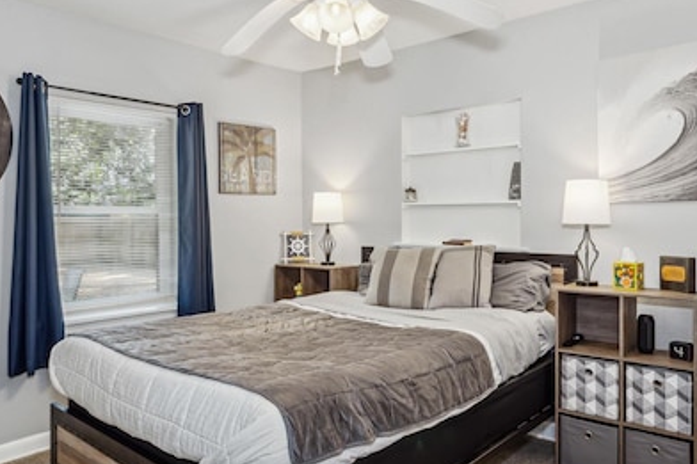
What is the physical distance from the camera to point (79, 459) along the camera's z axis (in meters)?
2.48

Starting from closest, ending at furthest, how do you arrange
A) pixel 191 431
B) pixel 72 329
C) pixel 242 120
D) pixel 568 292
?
1. pixel 191 431
2. pixel 568 292
3. pixel 72 329
4. pixel 242 120

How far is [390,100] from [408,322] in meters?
1.97

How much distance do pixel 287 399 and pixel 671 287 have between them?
203cm

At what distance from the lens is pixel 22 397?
3389 millimetres

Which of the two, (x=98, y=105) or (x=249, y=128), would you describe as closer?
(x=98, y=105)

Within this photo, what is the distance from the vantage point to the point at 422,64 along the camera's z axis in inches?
157

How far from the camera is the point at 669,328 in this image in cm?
288

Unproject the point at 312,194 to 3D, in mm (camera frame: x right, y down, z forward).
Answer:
(-300, -321, 4855)

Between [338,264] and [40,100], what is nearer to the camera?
[40,100]

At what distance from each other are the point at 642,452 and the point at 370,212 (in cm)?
248

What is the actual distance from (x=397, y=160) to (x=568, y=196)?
1.53 metres

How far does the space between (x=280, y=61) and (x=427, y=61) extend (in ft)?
3.99

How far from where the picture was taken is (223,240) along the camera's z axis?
171 inches

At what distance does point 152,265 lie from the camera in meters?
4.07

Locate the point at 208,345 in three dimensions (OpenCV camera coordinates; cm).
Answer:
(-58, 48, 243)

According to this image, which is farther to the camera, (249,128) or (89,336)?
(249,128)

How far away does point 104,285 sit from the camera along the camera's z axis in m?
3.81

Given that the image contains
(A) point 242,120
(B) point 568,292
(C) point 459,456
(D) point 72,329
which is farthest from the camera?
(A) point 242,120

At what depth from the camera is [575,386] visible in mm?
2834

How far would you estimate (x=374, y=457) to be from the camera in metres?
1.94

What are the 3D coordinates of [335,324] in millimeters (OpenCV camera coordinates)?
(-61, 469, 2890)

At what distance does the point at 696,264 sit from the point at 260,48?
3134mm
